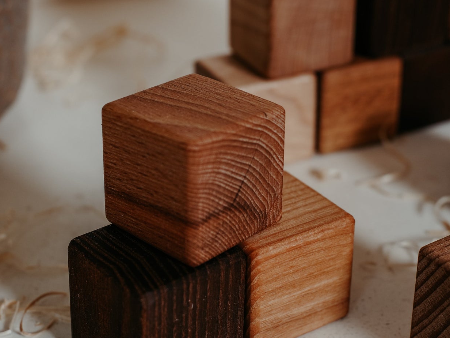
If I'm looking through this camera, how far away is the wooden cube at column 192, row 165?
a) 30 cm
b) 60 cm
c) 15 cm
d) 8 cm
a
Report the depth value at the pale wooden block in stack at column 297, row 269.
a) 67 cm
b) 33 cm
b
